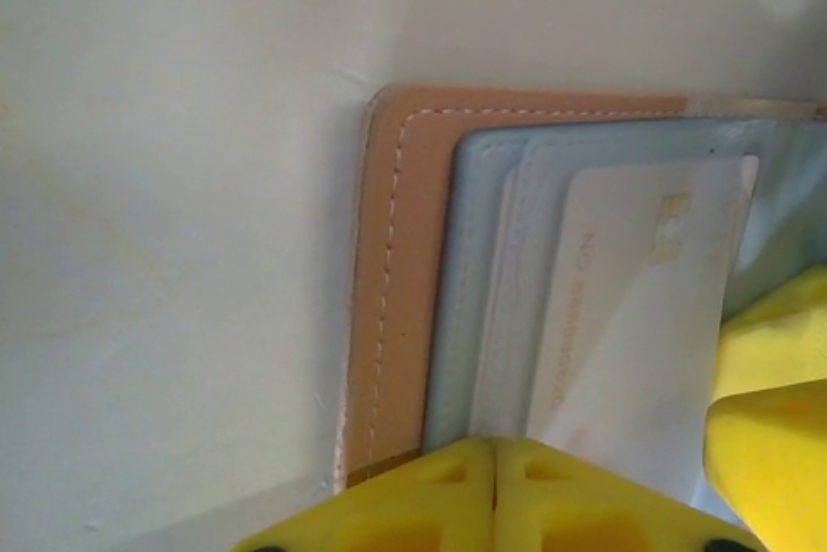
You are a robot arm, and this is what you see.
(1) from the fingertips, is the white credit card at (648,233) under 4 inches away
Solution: Yes
